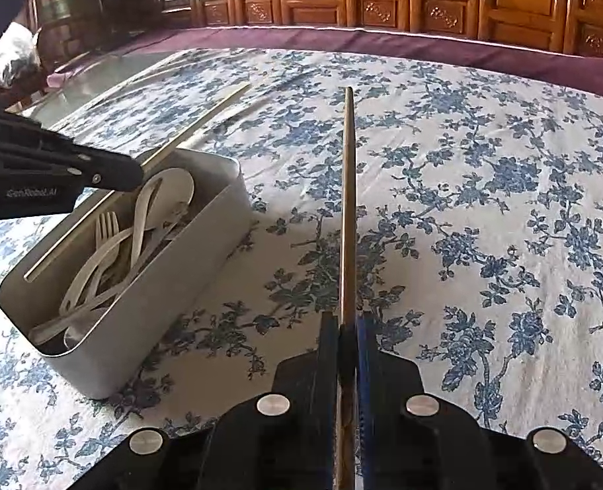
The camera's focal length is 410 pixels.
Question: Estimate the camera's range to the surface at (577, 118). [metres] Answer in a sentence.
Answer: Measured from the camera, the surface at (577, 118) is 0.418 m away.

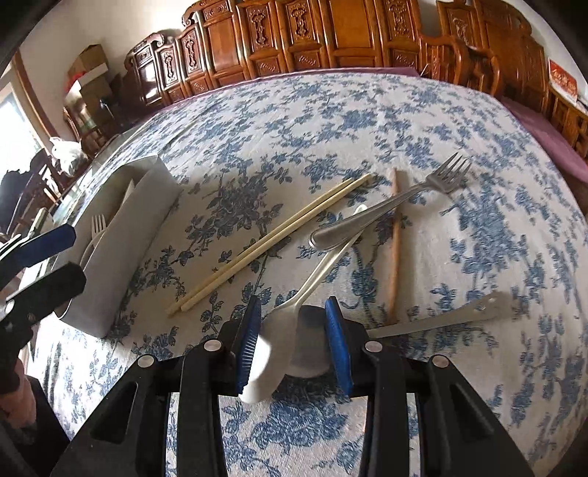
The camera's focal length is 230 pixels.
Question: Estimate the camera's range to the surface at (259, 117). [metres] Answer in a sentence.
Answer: Measured from the camera, the surface at (259, 117) is 0.320 m away.

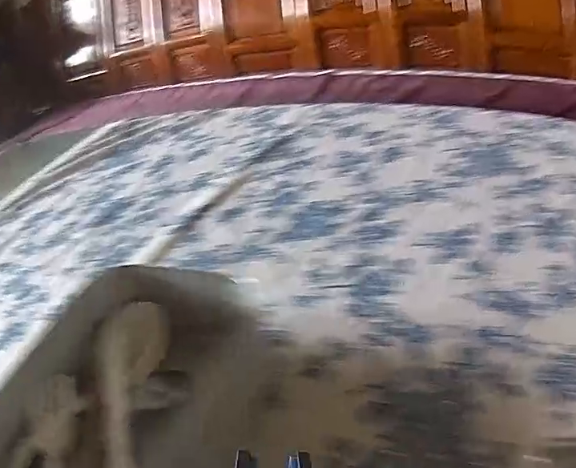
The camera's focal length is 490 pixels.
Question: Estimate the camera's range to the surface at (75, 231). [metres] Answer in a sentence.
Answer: Measured from the camera, the surface at (75, 231) is 0.489 m away.

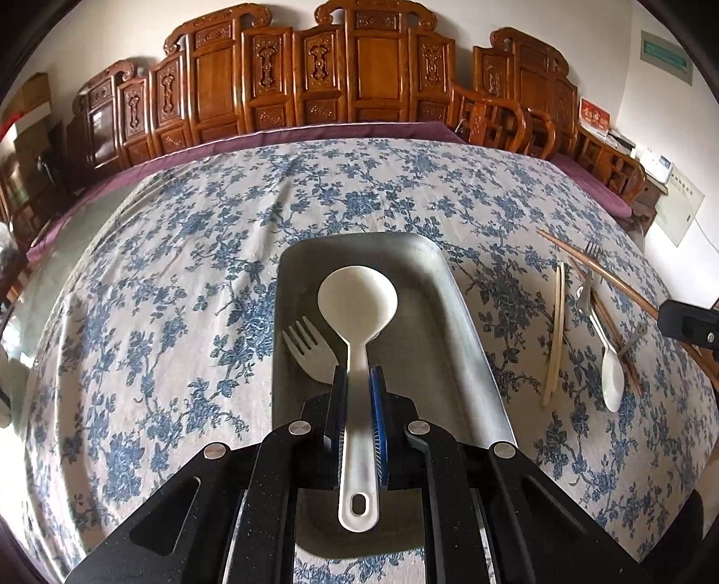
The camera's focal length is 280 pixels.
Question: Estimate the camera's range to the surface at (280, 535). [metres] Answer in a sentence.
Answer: Measured from the camera, the surface at (280, 535) is 0.040 m away.

